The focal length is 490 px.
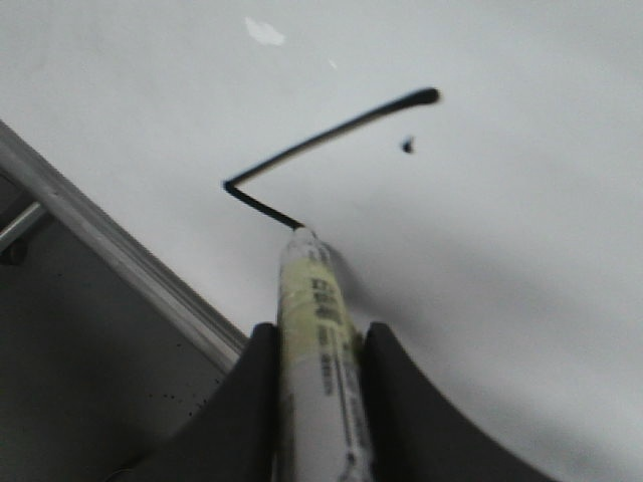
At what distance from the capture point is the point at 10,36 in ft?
0.71

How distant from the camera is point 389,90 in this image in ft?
0.46

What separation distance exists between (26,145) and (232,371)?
0.19m

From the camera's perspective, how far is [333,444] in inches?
2.77

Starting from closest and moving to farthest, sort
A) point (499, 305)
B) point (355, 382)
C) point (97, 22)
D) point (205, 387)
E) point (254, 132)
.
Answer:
point (355, 382) → point (499, 305) → point (254, 132) → point (97, 22) → point (205, 387)

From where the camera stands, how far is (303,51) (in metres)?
0.15

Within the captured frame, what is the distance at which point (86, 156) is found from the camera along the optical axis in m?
0.21

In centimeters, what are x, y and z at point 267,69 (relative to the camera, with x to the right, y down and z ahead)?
(-1.9, -5.1, 15.8)

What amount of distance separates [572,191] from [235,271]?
4.53 inches

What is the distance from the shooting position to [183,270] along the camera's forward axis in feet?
0.64

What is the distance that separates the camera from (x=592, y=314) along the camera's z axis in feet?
0.42

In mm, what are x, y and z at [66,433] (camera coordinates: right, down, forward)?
(-550, 430, 1053)

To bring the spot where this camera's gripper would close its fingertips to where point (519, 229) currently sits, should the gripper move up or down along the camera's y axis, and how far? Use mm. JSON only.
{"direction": "up", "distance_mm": 32}

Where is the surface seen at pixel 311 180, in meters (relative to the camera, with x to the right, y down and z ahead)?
(-0.004, -0.016, 0.159)

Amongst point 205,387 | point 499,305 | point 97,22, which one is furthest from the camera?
point 205,387

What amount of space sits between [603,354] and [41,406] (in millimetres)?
1227

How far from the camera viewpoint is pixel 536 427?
143 millimetres

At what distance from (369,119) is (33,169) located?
0.17m

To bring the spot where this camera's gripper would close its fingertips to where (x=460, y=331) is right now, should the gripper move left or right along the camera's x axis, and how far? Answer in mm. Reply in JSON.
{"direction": "right", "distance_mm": 39}

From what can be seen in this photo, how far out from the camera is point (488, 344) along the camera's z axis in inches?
5.65

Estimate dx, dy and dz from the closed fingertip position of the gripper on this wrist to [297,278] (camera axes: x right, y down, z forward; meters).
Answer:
(-0.007, -0.020, 0.000)

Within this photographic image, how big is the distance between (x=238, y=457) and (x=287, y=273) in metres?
0.06

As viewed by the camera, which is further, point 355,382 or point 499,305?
point 499,305

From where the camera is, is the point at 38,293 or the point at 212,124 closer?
the point at 212,124

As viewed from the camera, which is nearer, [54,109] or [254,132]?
[254,132]

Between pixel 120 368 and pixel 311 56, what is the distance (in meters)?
1.11

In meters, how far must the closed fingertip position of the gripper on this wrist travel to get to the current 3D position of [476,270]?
0.05
